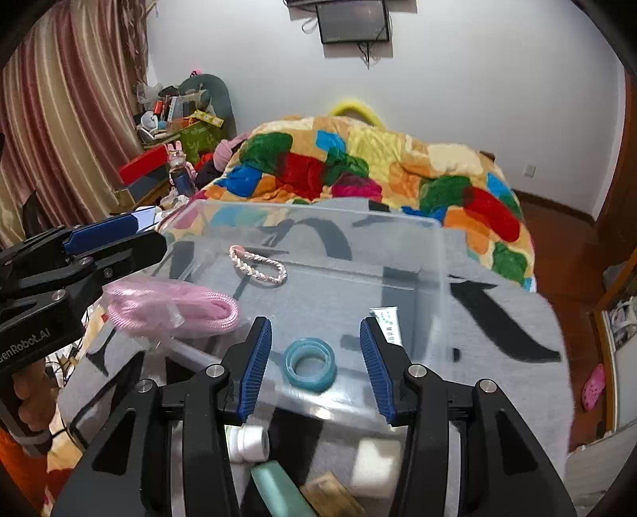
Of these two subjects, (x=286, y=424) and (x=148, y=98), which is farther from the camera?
(x=148, y=98)

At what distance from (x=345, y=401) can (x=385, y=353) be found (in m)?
0.098

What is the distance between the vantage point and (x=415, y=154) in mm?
632

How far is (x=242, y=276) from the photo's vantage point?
0.876ft

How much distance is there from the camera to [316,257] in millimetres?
257

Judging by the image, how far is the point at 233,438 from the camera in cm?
12.1

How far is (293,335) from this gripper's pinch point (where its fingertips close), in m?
0.084

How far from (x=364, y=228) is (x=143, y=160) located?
121.2cm

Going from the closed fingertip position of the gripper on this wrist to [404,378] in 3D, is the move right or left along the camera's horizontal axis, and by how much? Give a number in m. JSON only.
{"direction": "right", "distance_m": 0.030}

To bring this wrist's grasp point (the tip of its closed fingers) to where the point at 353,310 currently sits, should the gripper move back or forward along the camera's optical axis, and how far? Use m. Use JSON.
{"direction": "forward", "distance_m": 0.090}

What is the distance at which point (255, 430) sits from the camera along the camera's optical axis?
0.129m

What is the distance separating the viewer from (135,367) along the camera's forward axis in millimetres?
186

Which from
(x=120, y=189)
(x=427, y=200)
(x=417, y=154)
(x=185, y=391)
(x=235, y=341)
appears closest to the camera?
(x=185, y=391)

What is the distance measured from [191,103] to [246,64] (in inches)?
18.84

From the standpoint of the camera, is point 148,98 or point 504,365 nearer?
point 504,365

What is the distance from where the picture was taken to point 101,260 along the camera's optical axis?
0.278ft

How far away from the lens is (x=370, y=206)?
0.423 metres

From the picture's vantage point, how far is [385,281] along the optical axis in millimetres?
239

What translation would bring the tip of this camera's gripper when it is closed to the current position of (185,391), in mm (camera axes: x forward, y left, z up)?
(-61, 45, -8)

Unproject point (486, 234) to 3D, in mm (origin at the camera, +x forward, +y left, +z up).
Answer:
(421, -364, 63)

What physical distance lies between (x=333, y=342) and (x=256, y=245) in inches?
5.44

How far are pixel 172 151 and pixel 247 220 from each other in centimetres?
104.3

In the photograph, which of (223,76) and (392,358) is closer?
(392,358)

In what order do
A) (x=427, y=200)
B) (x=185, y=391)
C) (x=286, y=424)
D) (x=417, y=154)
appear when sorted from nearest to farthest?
(x=185, y=391)
(x=286, y=424)
(x=427, y=200)
(x=417, y=154)

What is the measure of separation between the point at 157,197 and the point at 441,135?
171.3 cm

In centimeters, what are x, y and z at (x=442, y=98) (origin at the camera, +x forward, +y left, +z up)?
(108.8, -78.8, 101.1)

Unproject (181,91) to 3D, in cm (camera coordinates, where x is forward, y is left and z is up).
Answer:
(133.9, 100.9, 132.6)
